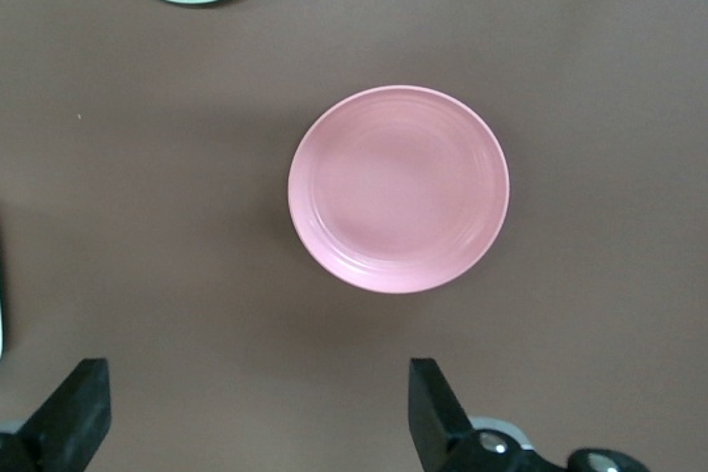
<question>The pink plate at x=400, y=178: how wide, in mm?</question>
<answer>About 196 mm.</answer>
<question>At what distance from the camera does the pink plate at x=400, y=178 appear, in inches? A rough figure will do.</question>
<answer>Somewhere near 19 in.</answer>
